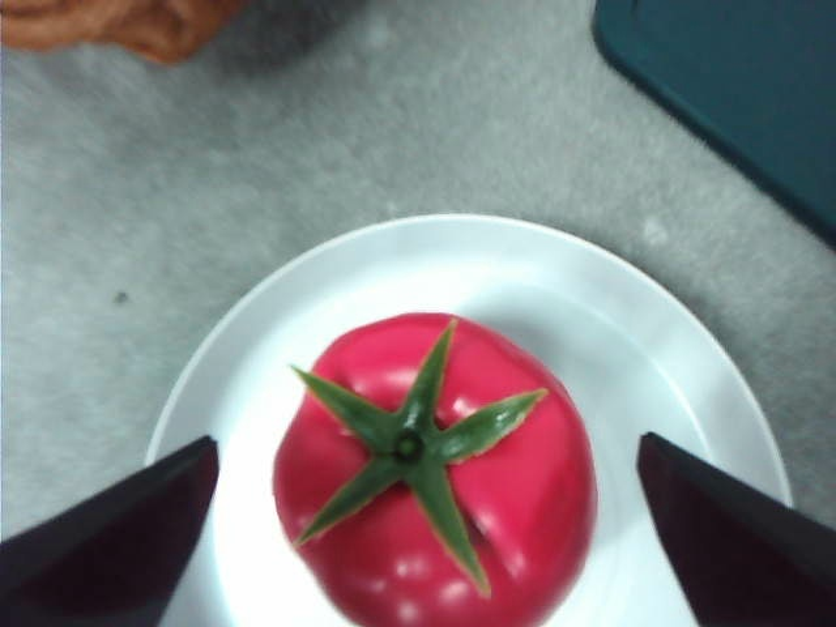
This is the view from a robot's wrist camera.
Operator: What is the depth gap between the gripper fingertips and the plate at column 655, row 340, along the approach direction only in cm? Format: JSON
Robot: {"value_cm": 5.9}
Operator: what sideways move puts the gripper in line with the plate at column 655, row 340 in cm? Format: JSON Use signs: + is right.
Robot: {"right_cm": 6.7}
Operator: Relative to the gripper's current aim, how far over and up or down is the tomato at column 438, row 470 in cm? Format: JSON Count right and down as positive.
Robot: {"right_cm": 0.1, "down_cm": 0.3}
